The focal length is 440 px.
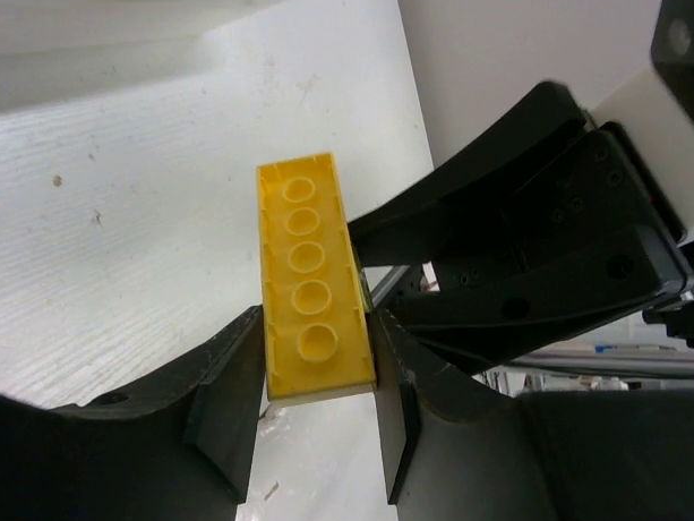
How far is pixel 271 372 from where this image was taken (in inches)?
5.00

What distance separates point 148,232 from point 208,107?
10.8 centimetres

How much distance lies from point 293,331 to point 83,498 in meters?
0.090

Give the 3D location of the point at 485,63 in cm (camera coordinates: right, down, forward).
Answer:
(20.5, -29.1, 66.1)

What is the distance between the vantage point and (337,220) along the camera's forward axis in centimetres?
15.8

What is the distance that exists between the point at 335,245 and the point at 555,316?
75 millimetres

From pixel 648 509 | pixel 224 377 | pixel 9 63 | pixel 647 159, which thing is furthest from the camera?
pixel 9 63

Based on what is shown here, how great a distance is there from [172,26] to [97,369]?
0.201 metres

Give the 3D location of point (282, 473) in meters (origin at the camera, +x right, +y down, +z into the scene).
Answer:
(-0.052, 0.172, 0.352)

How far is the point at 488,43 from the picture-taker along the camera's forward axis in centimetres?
64.8

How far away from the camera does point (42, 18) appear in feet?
0.559

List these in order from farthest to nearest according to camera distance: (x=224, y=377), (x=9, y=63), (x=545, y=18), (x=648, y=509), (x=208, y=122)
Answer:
(x=545, y=18) → (x=208, y=122) → (x=9, y=63) → (x=224, y=377) → (x=648, y=509)

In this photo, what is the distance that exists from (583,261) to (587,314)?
0.055ft

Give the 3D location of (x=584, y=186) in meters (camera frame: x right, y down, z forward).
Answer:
(0.084, -0.026, 0.157)

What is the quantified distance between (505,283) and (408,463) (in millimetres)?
95

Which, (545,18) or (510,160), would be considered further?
(545,18)

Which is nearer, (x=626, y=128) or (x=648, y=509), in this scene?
(x=648, y=509)

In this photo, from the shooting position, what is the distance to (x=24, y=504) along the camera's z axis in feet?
0.121

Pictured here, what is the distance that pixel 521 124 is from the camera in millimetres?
161

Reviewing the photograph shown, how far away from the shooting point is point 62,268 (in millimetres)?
227

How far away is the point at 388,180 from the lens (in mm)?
567

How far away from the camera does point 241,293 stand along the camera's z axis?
1.092ft

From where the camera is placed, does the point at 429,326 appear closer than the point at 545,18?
Yes
